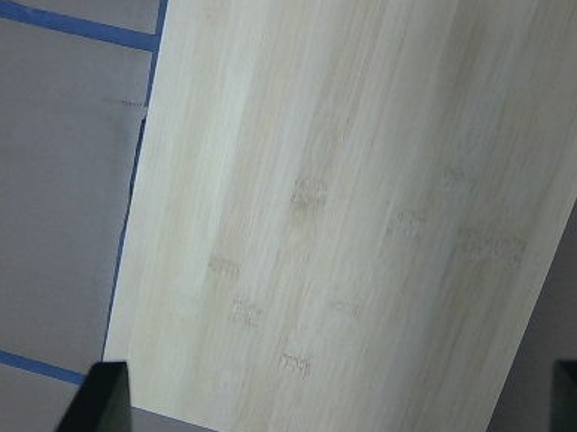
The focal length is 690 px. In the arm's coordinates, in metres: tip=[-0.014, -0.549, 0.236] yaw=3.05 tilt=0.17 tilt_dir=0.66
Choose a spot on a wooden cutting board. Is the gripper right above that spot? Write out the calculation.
Wooden cutting board: at (382, 176)
Where the gripper would land: (357, 140)
Offset right in the picture ≈ 0.014 m
Offset up in the picture ≈ -0.020 m
Picture right, in the arm's axes = (cos(yaw), sin(yaw)) = (cos(3.05), sin(3.05)) = (-0.996, 0.091)
Picture up, in the arm's axes = (-sin(yaw), cos(yaw)) = (-0.091, -0.996)
Move = offset right * picture right + offset up * picture up = 0.014 * (-0.996, 0.091) + (-0.020) * (-0.091, -0.996) = (-0.012, 0.021) m
New position = tip + move = (-0.014, -0.549) + (-0.012, 0.021) = (-0.026, -0.528) m
Distance to move = sqrt((-0.012)^2 + 0.021^2) = 0.024 m
Lined up (within 0.02 m)? 0.024 >= 0.02, so no
